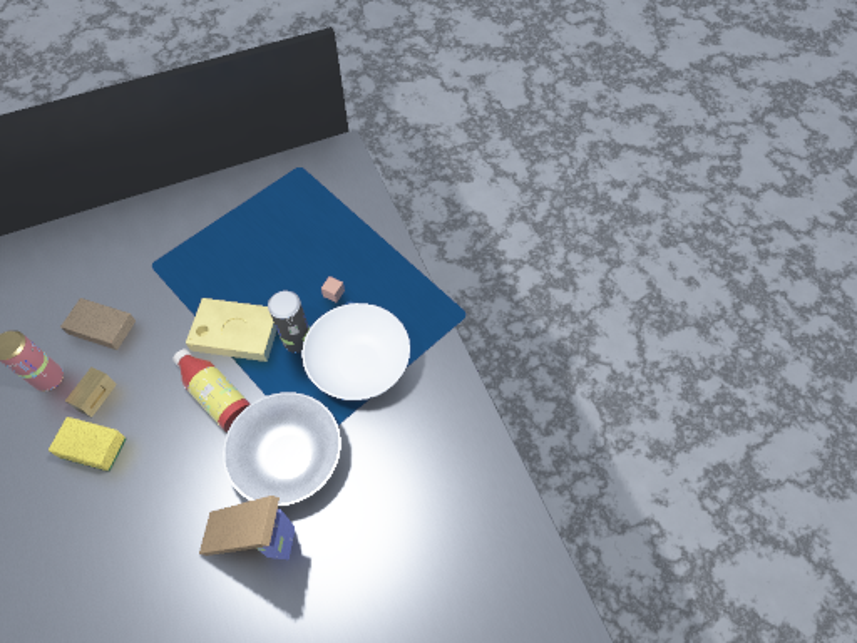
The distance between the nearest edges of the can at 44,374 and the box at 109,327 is 6 centimeters.
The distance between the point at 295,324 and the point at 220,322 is 17 centimeters.
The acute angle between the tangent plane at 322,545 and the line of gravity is 90 deg.
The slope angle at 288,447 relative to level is 0 deg.
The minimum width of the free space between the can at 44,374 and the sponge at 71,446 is 9 centimeters.
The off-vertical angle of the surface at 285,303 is 89 deg.
